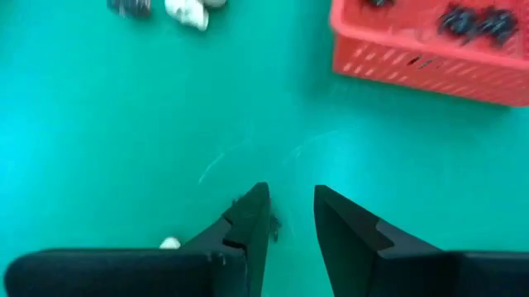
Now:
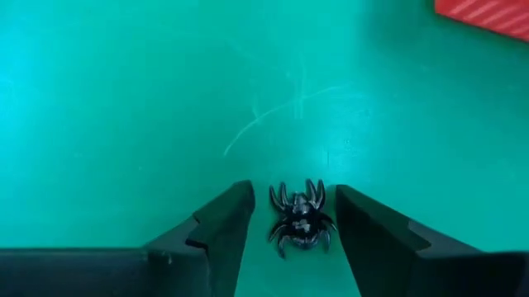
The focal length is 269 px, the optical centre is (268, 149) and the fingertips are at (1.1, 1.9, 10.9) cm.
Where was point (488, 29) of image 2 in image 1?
[370, 79]
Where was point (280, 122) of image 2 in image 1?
[237, 155]
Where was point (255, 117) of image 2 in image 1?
[219, 154]
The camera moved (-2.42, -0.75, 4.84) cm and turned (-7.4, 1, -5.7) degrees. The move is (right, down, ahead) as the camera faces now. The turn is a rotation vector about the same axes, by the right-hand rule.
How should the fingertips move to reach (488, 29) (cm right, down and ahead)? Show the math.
Same point in image 1: (370, 79)
Lens distortion: small
Without the rotation = (370, 79) rotated by (7.4, -1, 5.7) degrees = (377, 52)
Disparity in x = 377 − 488 = -111 px
Pixels from centre = 377 − 268 = 109 px
Depth = (focal length × move right − pixels from centre × move ahead) / disparity = (269 × (-2.42) − 109 × 4.84) / (-111) = (-650.98 − 527.56) / (-111) = -1178.54 / (-111) = 10.6 cm
Right of the camera = (x − centre x) × depth / focal length = (488 − 268) × 10.6 / 269 = 8.7 cm
Down from the camera = (y − centre y) × depth / focal length = (29 − 149) × 10.6 / 269 = -4.7 cm
From the fingertips = (right, down, depth) − fingertips = (8.7, -4.7, 10.6) − (1.1, 1.9, 10.9) = (7.6, -6.6, -0.3) cm
Between the fingers? no
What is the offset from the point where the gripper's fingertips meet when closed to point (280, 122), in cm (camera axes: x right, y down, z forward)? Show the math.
Same point in image 1: (237, 155)
Lens distortion: small
Without the rotation = (237, 155) rotated by (7.4, -1, 5.7) degrees = (233, 117)
Disparity in x = 233 − 280 = -47 px
Pixels from centre = 233 − 268 = -35 px
Depth = (focal length × move right − pixels from centre × move ahead) / disparity = (269 × (-2.42) − (-35) × 4.84) / (-47) = (-650.98 − (-169.4)) / (-47) = -481.58 / (-47) = 10.2 cm
Right of the camera = (x − centre x) × depth / focal length = (280 − 268) × 10.2 / 269 = 0.5 cm
Down from the camera = (y − centre y) × depth / focal length = (122 − 149) × 10.2 / 269 = -1.0 cm
From the fingertips = (right, down, depth) − fingertips = (0.5, -1.0, 10.2) − (1.1, 1.9, 10.9) = (-0.6, -2.9, -0.7) cm
Between the fingers? no
